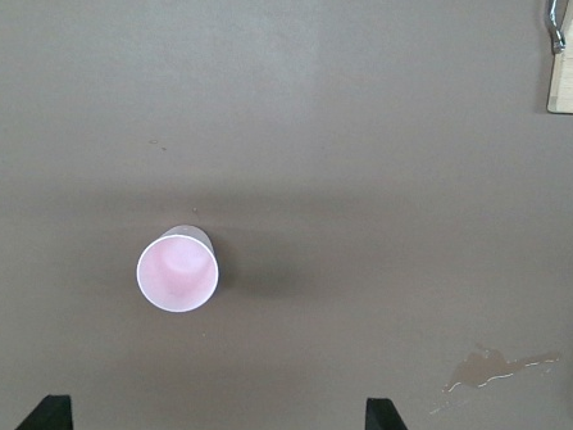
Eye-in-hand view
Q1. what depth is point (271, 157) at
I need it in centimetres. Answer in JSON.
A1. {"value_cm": 52.4}

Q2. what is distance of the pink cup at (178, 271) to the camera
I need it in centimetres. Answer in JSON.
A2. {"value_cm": 53.7}

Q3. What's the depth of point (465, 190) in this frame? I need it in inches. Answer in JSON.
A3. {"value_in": 21.9}

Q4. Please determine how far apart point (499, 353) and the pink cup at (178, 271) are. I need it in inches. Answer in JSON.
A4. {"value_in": 15.4}

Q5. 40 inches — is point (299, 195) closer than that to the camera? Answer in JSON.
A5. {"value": true}

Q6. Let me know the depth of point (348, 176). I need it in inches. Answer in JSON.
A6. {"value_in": 21.2}

